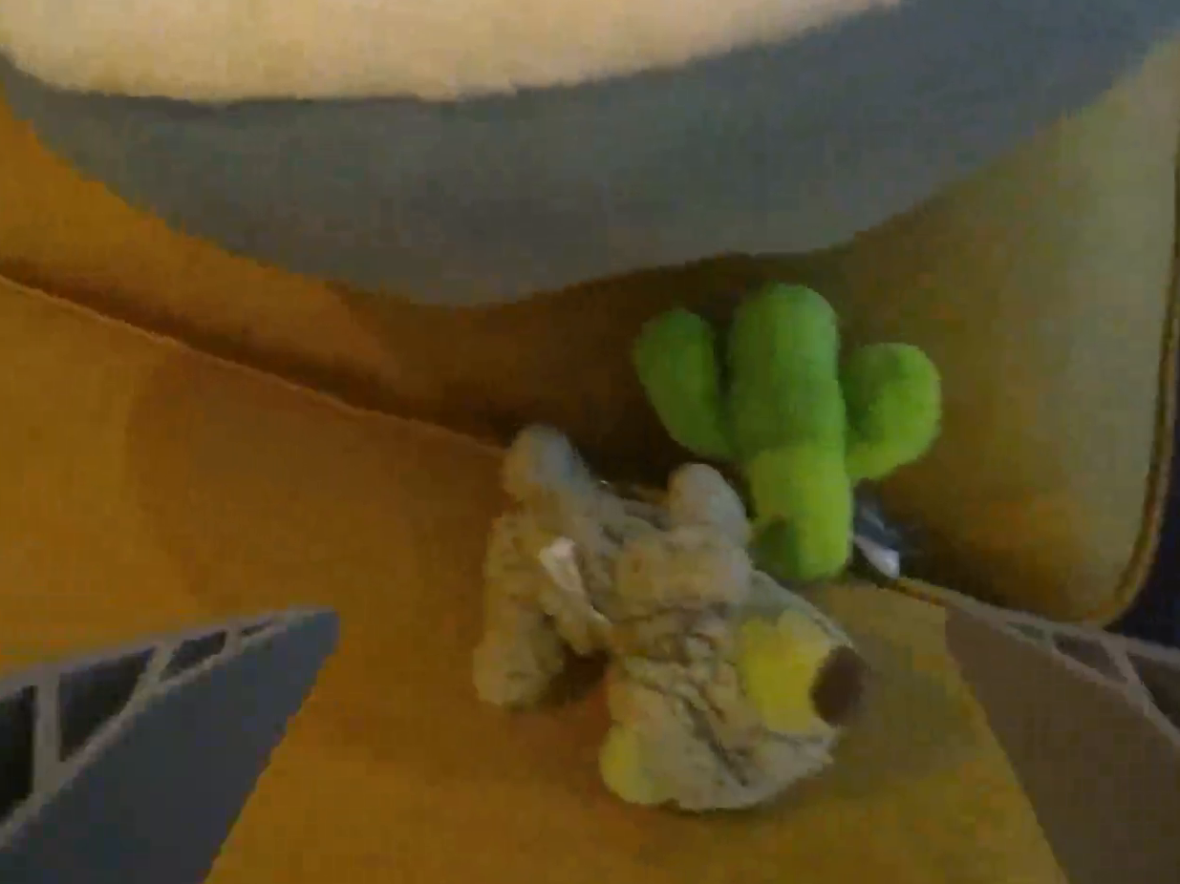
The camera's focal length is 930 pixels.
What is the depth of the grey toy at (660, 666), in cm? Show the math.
Actual span ≈ 8.9 cm
Edges: (628, 801), (708, 466)
Apparent span = √((708 - 628)² + (801 - 466)²) = 344 px
Distance = focal length × actual span / apparent span = 930 × 8.9 / 344 = 24.1 cm
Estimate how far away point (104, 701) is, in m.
0.08
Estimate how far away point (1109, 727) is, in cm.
8.1
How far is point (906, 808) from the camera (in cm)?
23.6
